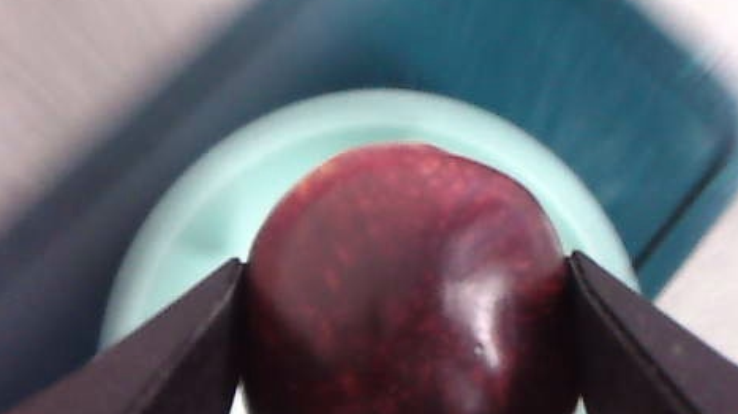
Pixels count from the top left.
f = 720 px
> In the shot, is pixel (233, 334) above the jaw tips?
no
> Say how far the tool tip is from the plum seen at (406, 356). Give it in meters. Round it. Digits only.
0.03
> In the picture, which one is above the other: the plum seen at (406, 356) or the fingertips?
the fingertips
